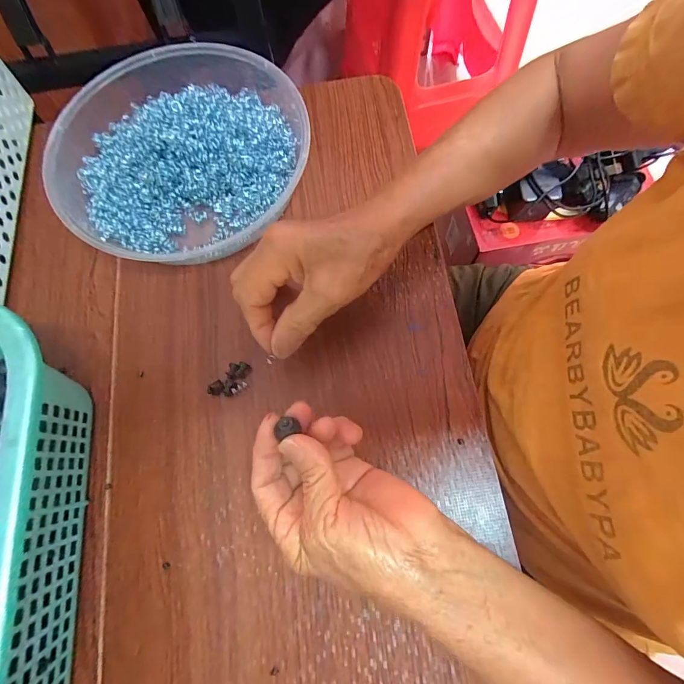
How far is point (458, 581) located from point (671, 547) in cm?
9.9

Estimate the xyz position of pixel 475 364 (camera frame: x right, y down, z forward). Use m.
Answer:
(0.127, 0.021, 0.344)

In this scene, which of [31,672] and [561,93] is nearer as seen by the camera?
[31,672]

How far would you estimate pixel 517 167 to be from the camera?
275mm

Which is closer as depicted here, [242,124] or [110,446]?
[110,446]

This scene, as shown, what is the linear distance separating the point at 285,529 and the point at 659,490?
0.190 metres

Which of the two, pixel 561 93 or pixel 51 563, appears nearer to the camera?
pixel 51 563

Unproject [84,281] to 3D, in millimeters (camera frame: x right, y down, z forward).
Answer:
(-230, -54, 324)

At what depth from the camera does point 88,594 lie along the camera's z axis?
0.246 metres

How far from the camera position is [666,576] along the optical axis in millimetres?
169

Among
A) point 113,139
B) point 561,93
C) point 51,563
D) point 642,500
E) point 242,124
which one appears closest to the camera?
point 642,500

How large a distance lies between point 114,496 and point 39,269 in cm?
21.7

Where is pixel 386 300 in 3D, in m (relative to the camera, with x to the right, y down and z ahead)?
(0.037, -0.035, 0.306)

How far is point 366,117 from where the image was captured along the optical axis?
0.360 m

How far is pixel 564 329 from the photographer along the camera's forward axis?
241mm

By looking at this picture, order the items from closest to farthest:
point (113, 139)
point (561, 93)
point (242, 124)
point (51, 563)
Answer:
point (51, 563) → point (561, 93) → point (242, 124) → point (113, 139)

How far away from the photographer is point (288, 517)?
206 millimetres

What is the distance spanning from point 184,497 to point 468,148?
0.326 metres

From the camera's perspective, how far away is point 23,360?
196 mm

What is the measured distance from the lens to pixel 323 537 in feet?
0.600

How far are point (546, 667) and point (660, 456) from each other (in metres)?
0.116

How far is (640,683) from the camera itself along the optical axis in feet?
0.600

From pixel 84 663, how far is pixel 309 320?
0.264 meters
